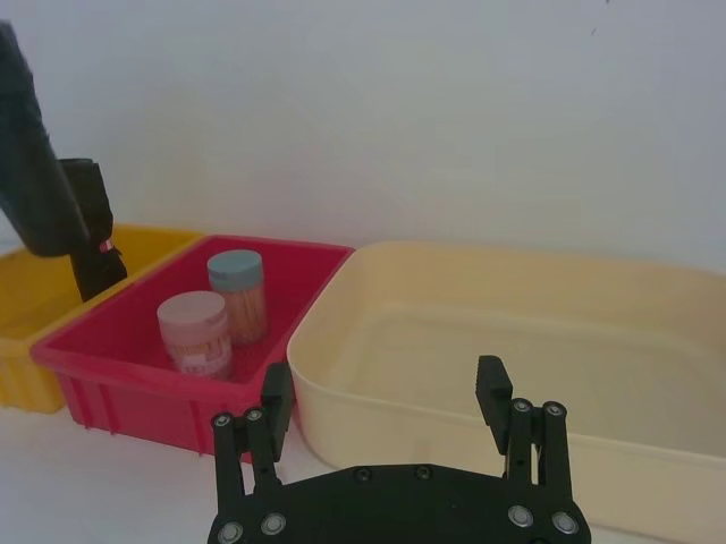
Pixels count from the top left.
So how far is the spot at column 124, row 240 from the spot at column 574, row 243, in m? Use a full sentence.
A straight line from the spot at column 124, row 240 to the spot at column 574, row 243 would be 0.525 meters long.
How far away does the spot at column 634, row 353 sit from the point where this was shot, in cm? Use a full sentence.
From the lens, the spot at column 634, row 353 is about 42.0 centimeters away.
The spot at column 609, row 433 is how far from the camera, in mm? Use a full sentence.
Measured from the camera, the spot at column 609, row 433 is 332 millimeters away.
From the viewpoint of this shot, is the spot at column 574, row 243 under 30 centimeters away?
nope
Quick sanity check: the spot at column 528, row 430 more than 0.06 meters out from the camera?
yep
